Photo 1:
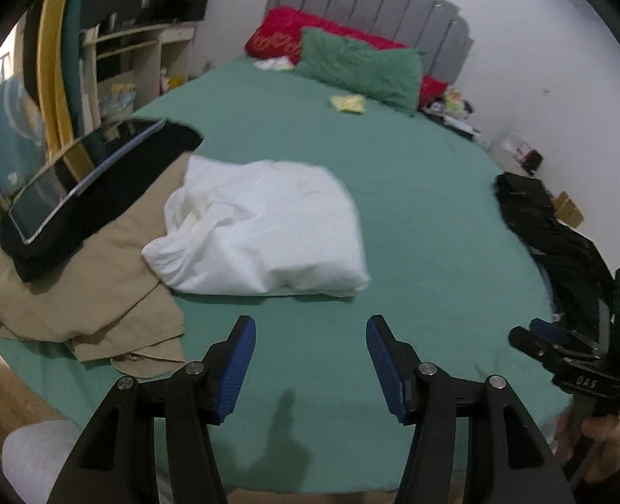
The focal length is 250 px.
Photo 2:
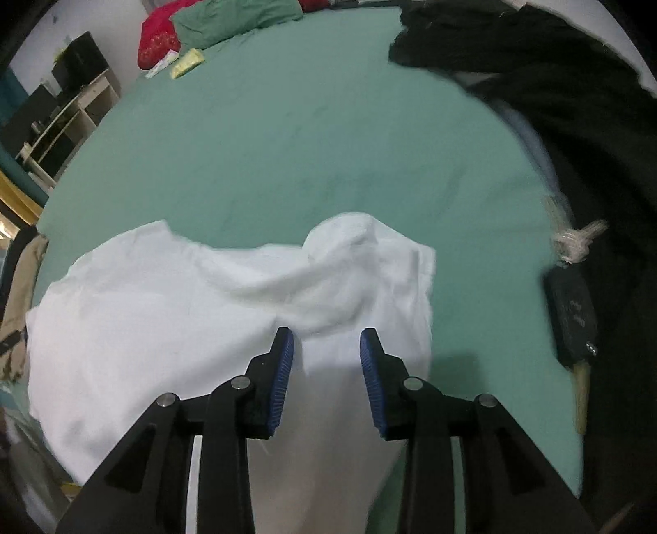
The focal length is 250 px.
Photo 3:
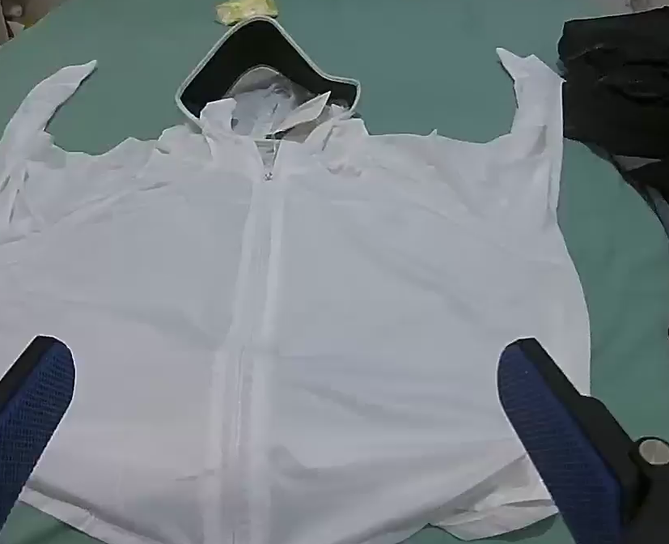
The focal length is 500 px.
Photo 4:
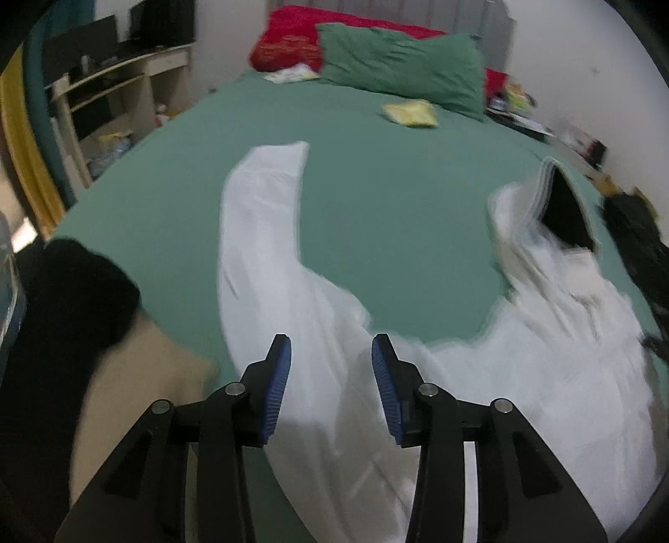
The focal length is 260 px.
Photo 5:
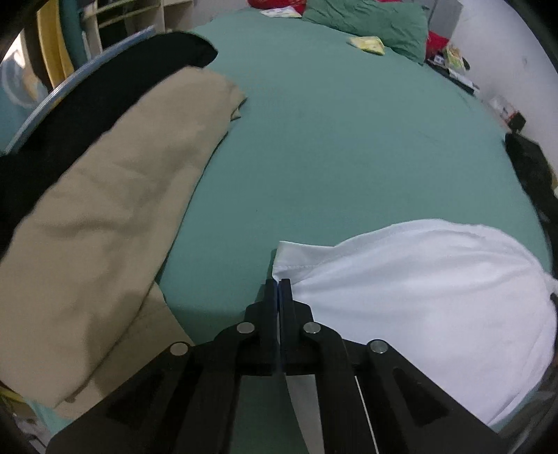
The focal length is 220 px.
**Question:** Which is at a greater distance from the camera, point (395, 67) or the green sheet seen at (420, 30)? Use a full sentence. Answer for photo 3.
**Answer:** Measured from the camera, the farther of point (395, 67) and the green sheet seen at (420, 30) is the green sheet seen at (420, 30).

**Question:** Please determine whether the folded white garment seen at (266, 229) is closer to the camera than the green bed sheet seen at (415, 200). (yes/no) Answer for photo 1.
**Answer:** yes

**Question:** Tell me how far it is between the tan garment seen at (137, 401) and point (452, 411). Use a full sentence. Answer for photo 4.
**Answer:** The distance of the tan garment seen at (137, 401) from point (452, 411) is about 0.135 m.

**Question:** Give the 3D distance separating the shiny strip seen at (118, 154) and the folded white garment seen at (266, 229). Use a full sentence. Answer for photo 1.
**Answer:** Going straight from the shiny strip seen at (118, 154) to the folded white garment seen at (266, 229) covers 0.209 m.

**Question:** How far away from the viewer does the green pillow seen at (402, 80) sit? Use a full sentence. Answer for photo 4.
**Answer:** Relative to the camera, the green pillow seen at (402, 80) sits at a depth of 0.668 m.

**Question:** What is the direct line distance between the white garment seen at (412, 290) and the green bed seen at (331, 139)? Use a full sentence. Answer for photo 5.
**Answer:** The segment joining the white garment seen at (412, 290) and the green bed seen at (331, 139) has a length of 0.151 m.

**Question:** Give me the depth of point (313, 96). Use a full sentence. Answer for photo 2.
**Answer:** The estimated depth of point (313, 96) from the camera is 0.236 m.

